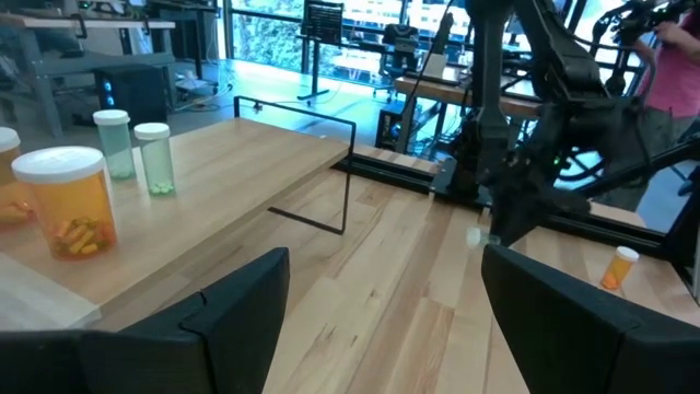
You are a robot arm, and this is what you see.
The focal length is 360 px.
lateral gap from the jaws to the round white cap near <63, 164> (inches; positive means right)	-7.4
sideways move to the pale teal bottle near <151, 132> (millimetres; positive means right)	-179
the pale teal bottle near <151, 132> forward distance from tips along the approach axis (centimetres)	19.7
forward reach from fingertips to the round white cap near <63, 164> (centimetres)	11.2
